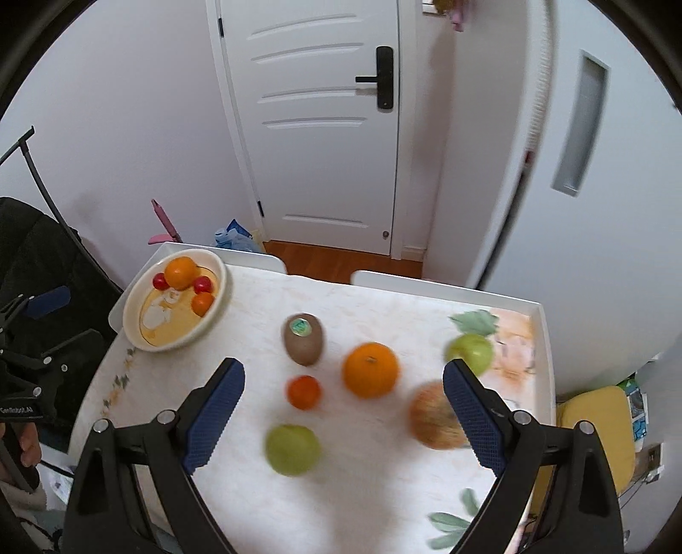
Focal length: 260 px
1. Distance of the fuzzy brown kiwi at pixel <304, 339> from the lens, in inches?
11.0 inches
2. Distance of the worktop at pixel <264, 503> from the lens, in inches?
7.5 inches
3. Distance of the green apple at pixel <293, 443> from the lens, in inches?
7.7 inches
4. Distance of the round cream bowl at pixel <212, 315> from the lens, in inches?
12.3 inches
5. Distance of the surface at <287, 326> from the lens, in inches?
11.6 inches
